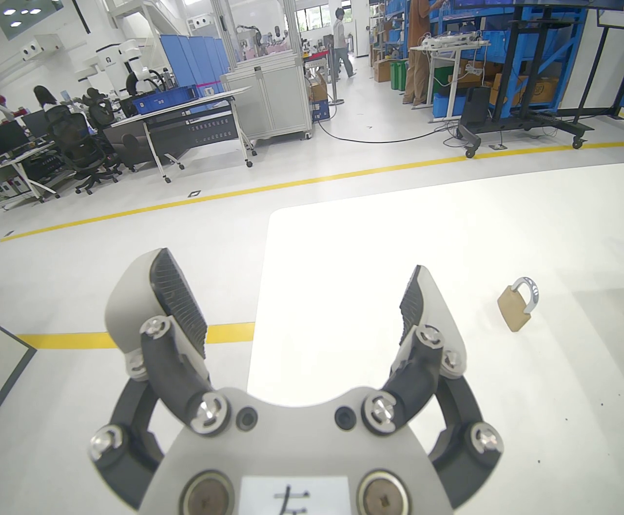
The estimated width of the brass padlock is 3.7 centimeters.
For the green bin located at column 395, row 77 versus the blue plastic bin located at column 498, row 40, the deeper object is the green bin.
